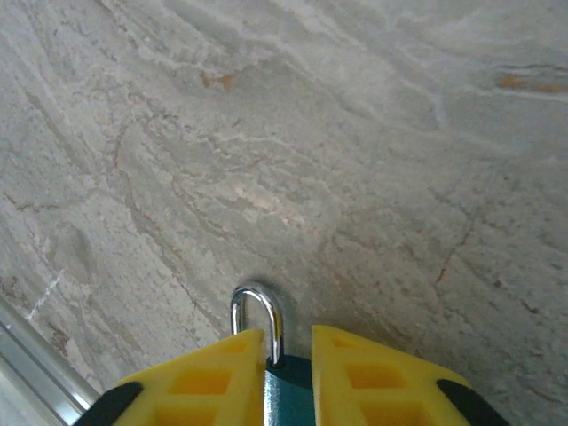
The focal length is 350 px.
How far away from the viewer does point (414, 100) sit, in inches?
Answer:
2.9 in
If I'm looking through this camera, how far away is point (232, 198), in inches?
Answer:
4.1 in
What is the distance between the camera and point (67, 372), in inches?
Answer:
7.5 in
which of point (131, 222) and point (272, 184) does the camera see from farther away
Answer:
point (131, 222)
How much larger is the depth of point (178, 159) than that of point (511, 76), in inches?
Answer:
1.8 in
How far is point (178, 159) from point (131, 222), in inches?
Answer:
1.5 in
